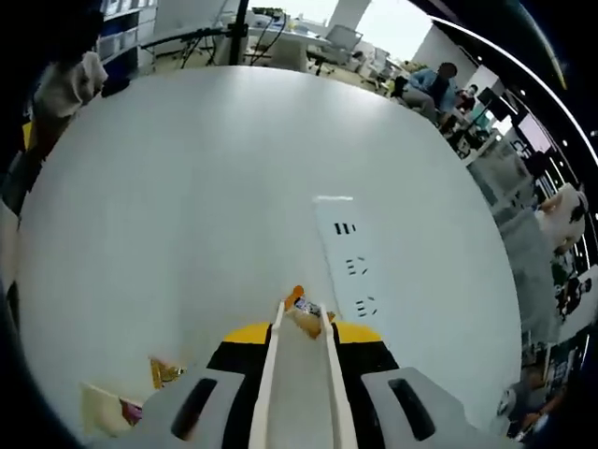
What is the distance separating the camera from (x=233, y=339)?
0.079 m

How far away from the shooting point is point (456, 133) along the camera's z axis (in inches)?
89.26

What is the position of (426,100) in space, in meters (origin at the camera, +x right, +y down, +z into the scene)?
(1.160, -1.226, 1.278)

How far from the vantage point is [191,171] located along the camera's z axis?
0.186 meters

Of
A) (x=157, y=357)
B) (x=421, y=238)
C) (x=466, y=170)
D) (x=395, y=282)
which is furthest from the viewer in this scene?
(x=466, y=170)

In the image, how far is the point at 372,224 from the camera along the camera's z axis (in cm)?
22.1

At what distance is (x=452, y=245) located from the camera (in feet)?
0.848

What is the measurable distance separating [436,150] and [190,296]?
0.630 metres

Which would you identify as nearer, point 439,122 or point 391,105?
point 391,105

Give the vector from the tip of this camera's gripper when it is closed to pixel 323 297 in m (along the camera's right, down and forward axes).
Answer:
(0.007, 0.003, 0.039)

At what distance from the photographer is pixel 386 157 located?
30.5cm

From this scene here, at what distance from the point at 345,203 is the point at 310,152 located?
0.288ft

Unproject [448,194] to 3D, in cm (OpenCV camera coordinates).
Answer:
(31.3, -8.0, 33.4)

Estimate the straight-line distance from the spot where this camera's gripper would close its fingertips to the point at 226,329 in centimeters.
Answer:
7.4

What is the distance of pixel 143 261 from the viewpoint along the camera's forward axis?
5.21 inches

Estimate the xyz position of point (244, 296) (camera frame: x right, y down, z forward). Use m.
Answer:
(-0.047, 0.052, 0.149)

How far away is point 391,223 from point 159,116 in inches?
15.11

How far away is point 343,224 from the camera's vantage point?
20.9 centimetres

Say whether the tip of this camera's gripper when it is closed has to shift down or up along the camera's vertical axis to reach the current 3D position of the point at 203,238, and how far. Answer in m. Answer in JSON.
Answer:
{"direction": "up", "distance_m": 0.049}

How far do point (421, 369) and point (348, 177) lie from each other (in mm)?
258

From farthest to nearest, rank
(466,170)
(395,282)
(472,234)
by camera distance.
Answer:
1. (466,170)
2. (472,234)
3. (395,282)

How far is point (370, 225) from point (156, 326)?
238 millimetres

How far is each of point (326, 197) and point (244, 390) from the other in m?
0.200

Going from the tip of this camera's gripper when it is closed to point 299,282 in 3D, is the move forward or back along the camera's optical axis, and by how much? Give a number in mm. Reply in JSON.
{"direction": "forward", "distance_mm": 40}

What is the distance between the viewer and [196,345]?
11.9 cm

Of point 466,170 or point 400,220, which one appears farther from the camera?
point 466,170

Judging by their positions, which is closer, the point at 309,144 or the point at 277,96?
the point at 309,144
